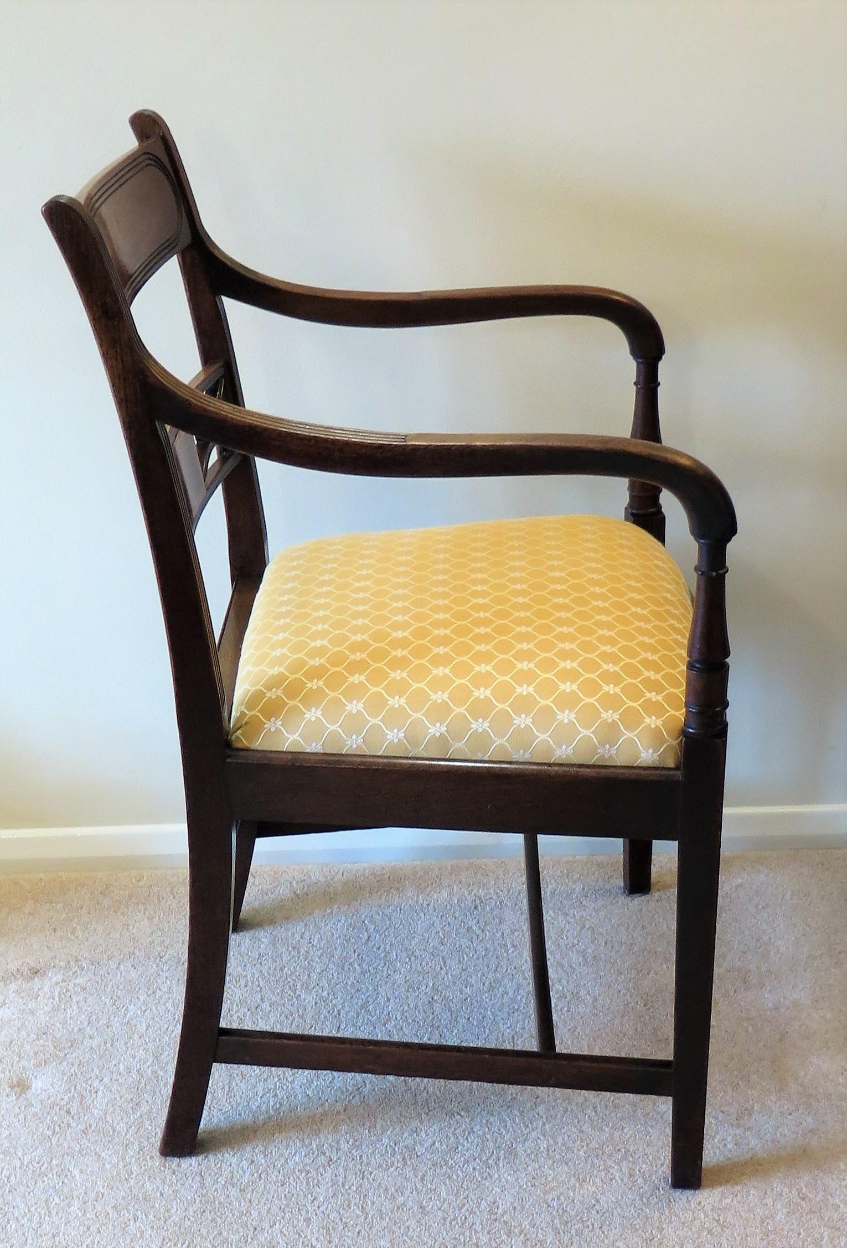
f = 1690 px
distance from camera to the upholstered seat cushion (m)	1.59
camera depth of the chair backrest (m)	1.49
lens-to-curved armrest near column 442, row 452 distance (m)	1.45
